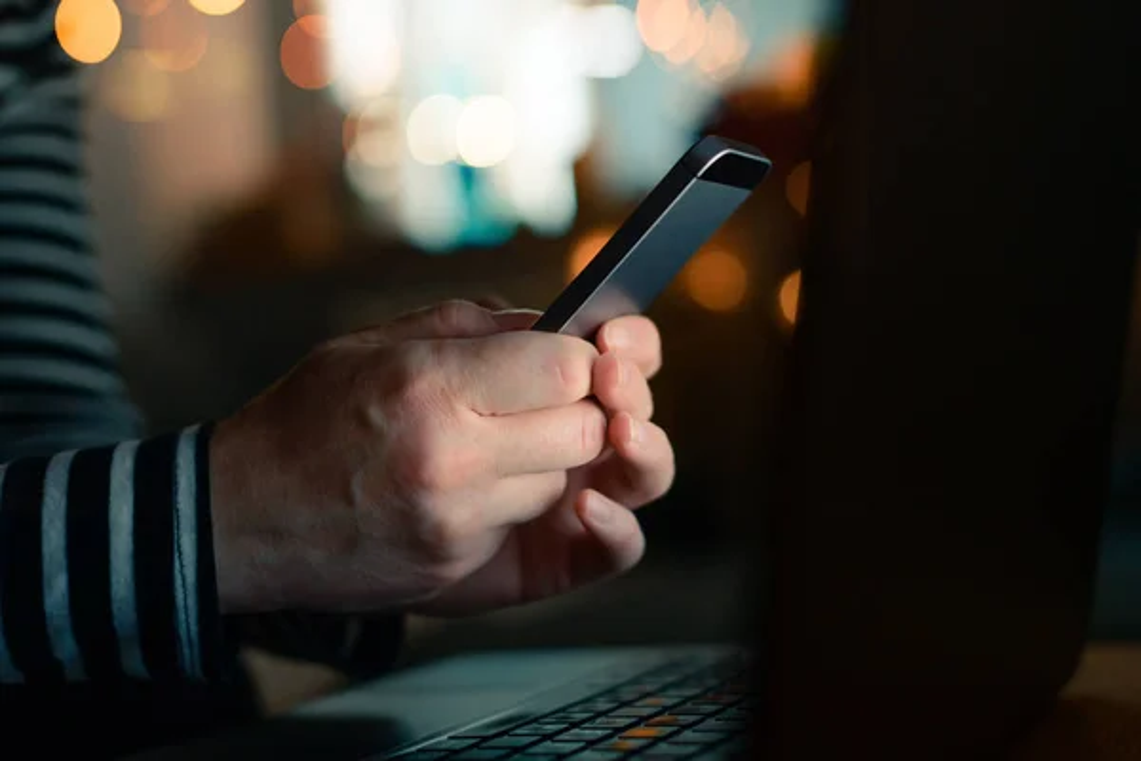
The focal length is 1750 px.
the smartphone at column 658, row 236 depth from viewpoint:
0.52 meters
